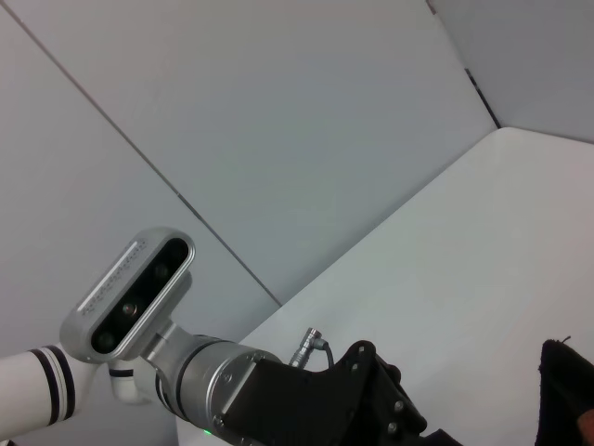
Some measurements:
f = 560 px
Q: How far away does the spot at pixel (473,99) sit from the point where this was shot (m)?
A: 0.779
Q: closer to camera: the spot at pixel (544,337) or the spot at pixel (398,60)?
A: spot at pixel (544,337)
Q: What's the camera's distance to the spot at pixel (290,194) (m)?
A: 0.752
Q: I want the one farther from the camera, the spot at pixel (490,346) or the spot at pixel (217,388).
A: spot at pixel (490,346)
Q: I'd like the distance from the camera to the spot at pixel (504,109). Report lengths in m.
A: 0.751
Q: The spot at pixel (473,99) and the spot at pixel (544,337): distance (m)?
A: 0.407
